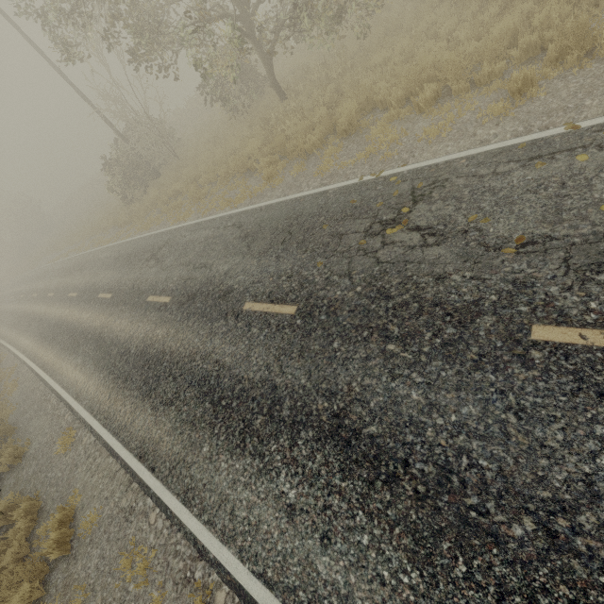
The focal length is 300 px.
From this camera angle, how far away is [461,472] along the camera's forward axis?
2.98m

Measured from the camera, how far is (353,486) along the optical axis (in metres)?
3.47

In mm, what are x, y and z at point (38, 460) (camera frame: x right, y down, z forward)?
(-7472, 4478, 8555)

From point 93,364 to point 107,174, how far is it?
15957 mm

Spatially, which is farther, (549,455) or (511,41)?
(511,41)

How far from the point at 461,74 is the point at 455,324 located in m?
6.49

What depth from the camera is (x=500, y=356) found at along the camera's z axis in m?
3.32

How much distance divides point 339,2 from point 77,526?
16.7 metres

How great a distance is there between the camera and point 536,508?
2572 mm

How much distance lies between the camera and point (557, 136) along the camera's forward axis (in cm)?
464

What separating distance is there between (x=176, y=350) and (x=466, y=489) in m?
6.23

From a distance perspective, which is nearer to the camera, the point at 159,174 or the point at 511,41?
the point at 511,41

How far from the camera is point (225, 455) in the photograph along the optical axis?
4.74 m

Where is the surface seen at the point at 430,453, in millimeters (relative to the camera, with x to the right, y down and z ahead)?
(1367, 1608, 3205)

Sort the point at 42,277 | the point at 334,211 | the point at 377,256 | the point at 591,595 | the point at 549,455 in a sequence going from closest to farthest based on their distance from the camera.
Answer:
the point at 591,595 → the point at 549,455 → the point at 377,256 → the point at 334,211 → the point at 42,277

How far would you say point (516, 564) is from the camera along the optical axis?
2.47 metres

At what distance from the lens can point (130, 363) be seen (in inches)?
319

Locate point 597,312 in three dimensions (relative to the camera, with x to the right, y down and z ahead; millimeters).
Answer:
(2993, 110, 3055)

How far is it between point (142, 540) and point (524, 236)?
24.3 feet

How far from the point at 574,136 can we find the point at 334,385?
16.7 ft

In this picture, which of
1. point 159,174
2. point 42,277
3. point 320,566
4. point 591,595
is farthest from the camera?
point 42,277

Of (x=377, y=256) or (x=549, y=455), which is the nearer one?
(x=549, y=455)

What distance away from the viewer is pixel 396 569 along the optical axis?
114 inches
